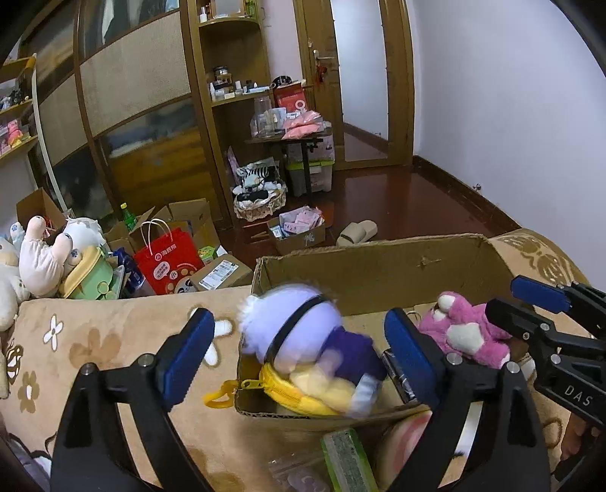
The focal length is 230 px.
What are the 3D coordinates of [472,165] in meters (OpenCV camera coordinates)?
(1.160, -0.552, 1.185)

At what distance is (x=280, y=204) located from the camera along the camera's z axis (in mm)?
1157

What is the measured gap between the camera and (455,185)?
141.0 cm

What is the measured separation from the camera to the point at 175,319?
29.6 cm

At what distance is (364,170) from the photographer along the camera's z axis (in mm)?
1818

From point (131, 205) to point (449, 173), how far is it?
2.200 metres

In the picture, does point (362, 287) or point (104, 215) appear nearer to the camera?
point (362, 287)

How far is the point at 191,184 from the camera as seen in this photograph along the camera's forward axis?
1.138m

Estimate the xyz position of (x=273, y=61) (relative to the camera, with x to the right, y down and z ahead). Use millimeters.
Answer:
(-178, -1255, 1206)

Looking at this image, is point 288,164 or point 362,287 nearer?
point 362,287

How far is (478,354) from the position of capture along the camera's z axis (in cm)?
15.4

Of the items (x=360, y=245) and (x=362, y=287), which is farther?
(x=362, y=287)

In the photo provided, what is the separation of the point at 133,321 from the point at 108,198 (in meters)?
1.182

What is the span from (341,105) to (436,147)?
0.821 metres

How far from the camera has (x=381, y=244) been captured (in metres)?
0.210

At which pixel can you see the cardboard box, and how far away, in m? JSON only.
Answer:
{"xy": [378, 265], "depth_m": 0.224}

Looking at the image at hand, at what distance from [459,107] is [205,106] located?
61.70 inches

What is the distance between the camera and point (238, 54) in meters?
0.913
